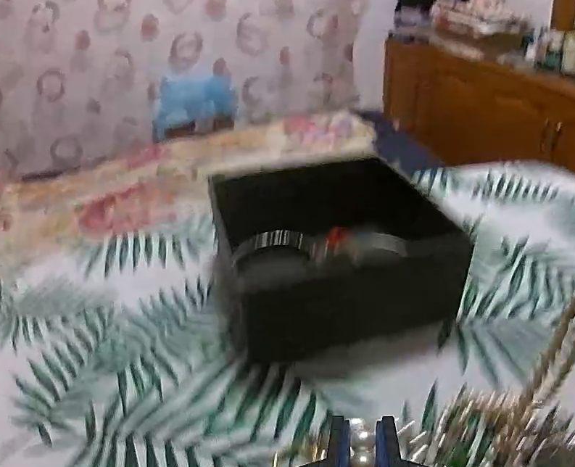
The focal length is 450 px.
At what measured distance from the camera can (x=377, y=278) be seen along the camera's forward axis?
0.715 ft

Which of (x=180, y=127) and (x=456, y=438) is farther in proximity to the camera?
(x=180, y=127)

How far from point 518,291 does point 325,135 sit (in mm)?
1204

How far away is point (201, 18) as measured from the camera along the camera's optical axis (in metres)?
1.87

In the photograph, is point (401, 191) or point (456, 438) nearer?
point (456, 438)

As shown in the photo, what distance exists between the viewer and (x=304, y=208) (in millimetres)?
326

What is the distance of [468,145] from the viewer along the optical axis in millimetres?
1743

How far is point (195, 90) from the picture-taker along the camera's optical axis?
1.97m

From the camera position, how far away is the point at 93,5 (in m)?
1.65

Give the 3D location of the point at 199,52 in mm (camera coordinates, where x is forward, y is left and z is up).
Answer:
(1938, 430, 848)

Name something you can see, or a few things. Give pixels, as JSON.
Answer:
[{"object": "chain", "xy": [552, 370]}]

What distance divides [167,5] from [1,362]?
6.358 feet

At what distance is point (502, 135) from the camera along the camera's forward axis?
1529 mm

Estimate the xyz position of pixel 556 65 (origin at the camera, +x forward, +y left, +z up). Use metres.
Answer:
(1.511, -1.050, 0.753)

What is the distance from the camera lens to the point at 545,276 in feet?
0.93

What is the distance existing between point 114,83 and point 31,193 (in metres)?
0.84

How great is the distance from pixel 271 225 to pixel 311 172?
47 mm

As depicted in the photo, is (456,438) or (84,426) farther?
(84,426)
